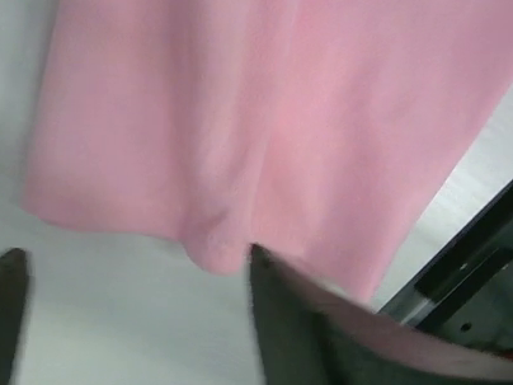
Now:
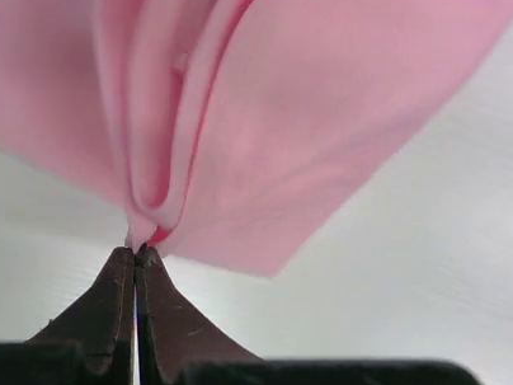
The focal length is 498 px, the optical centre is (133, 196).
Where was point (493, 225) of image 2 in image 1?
out of view
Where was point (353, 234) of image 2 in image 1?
out of view
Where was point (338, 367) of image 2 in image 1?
on the gripper
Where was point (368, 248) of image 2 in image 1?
out of view
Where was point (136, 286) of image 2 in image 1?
on the gripper
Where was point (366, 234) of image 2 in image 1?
out of view
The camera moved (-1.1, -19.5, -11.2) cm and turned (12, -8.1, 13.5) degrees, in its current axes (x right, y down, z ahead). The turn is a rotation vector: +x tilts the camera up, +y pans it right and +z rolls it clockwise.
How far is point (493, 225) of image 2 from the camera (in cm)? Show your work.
In image 1: out of view, so can't triangulate
Depth by eye ≈ 29.0 cm
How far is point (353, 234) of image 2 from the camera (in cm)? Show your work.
In image 1: out of view, so can't triangulate
Depth by eye ≈ 28.7 cm
